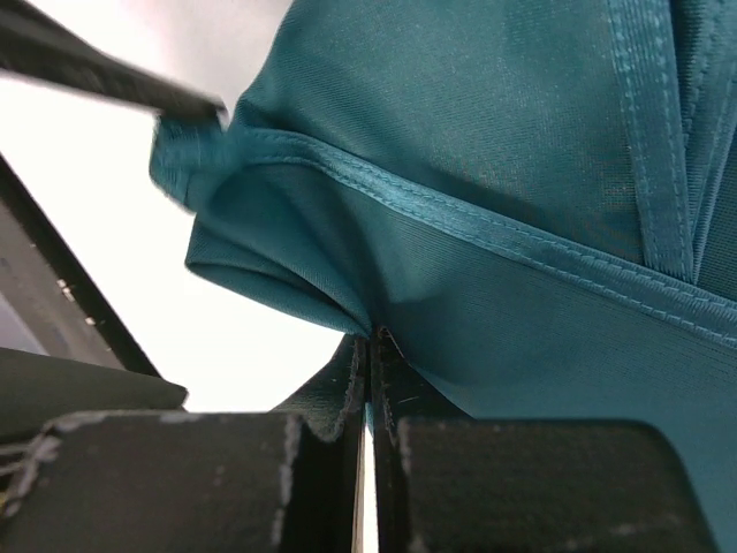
From the lens, the spot at (206, 262) is about 13.0 cm away.
The spot at (559, 68) and the spot at (553, 336) are 6.3 cm apart.
The camera sees the spot at (45, 145) at a depth of 23.3 cm.
